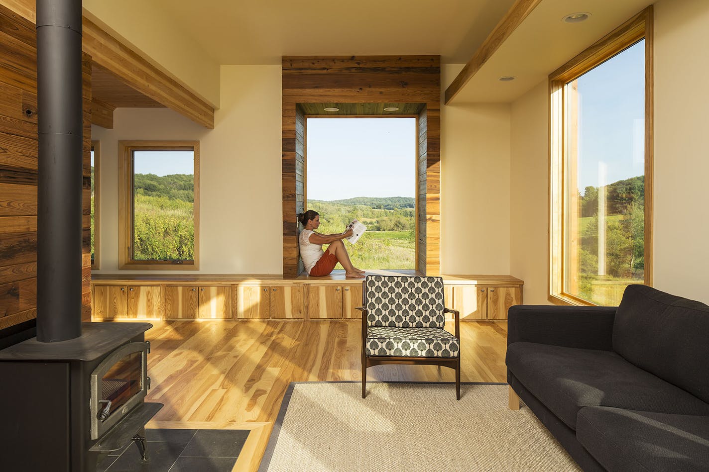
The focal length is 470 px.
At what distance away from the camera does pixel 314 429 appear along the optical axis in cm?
286

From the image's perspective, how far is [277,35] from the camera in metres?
5.16

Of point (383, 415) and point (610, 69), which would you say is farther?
point (610, 69)

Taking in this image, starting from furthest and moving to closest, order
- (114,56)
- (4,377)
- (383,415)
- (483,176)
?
(483,176), (114,56), (383,415), (4,377)

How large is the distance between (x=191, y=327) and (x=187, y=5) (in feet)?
11.1

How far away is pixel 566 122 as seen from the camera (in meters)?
4.70

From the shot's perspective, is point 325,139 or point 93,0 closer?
point 93,0

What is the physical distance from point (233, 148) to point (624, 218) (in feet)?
15.2

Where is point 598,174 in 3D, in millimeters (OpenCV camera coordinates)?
(2113, -530, 4090)

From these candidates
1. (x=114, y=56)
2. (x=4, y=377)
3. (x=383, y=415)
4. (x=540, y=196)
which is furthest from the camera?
(x=540, y=196)

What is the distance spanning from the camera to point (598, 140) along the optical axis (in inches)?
160

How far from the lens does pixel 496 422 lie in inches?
117

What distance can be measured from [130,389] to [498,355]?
125 inches

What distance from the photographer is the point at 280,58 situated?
5926 mm

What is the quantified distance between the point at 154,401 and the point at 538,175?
14.3 ft

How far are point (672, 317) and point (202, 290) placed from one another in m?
4.80

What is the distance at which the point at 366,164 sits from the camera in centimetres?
661

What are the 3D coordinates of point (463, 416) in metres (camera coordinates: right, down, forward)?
(0.70, 1.16, 3.04)

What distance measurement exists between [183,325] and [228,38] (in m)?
3.32

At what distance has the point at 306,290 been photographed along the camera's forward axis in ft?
18.9

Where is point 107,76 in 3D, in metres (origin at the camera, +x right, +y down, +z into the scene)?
(-2.55, -1.65, 4.89)

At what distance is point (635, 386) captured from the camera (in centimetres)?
232

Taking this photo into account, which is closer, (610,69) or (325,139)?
(610,69)
